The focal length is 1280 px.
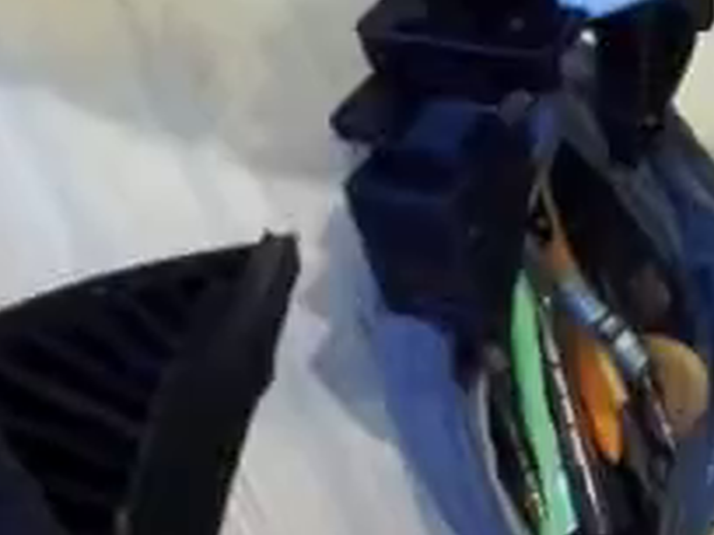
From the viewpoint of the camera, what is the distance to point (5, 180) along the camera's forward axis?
1.642 feet

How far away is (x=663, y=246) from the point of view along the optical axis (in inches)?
17.80

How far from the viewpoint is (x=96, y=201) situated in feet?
1.650

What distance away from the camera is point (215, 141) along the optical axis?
20.34 inches

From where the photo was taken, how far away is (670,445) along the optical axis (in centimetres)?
47.2

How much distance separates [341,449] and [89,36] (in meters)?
0.190

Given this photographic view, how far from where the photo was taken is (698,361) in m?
0.459

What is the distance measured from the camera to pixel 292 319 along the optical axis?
0.499 m

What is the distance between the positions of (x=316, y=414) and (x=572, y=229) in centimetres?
11.7

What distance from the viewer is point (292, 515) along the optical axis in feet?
1.566

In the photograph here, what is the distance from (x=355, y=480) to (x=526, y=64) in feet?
0.671

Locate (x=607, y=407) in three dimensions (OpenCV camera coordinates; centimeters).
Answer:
(9.3, 5.2, 47.4)

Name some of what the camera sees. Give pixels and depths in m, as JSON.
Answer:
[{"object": "bag", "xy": [680, 400], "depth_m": 0.466}]

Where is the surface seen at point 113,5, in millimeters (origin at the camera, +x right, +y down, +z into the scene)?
(-96, -106, 528)
